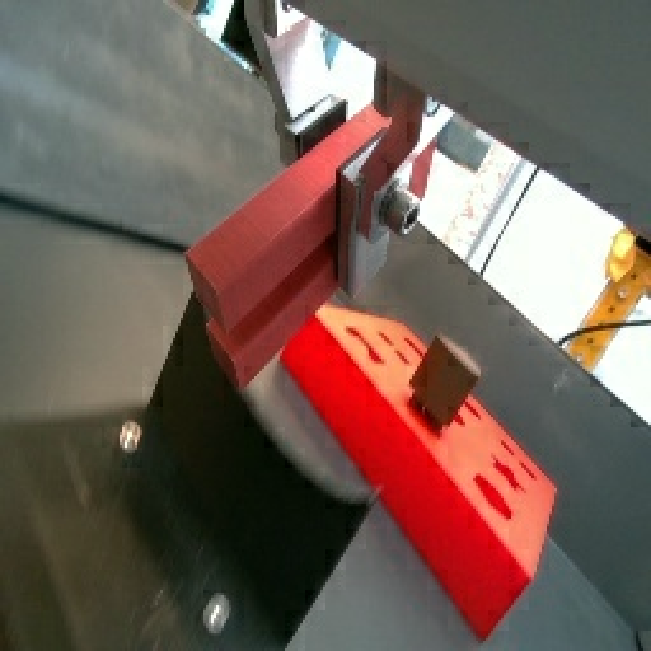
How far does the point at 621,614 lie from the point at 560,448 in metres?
0.139

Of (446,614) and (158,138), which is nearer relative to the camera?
(446,614)

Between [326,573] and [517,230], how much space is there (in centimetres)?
175.3

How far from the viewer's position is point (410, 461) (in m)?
0.298

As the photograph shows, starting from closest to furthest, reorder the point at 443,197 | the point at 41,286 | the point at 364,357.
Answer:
the point at 41,286 → the point at 364,357 → the point at 443,197

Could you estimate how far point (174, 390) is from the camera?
20.9 centimetres

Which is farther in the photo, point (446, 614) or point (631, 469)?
point (631, 469)

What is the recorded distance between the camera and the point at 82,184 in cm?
32.1

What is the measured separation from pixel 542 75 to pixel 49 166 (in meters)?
0.346

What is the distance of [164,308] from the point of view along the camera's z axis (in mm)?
311

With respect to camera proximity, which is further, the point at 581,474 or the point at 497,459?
the point at 581,474

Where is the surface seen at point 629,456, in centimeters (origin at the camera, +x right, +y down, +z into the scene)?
(36.3, 11.5, 45.9)

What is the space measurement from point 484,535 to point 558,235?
1619 mm

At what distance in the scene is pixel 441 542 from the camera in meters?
0.282

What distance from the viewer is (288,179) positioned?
0.399 ft

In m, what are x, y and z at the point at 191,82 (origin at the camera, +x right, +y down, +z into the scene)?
(-0.140, -0.203, 0.439)

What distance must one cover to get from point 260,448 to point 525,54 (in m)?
0.150

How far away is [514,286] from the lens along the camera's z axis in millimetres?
1640

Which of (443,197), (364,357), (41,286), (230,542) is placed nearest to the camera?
(230,542)

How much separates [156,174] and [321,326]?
198mm

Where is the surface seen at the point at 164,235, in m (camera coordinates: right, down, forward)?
(-0.149, -0.065, 0.382)

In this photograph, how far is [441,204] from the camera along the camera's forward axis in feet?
7.389

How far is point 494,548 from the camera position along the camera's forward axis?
0.262 meters
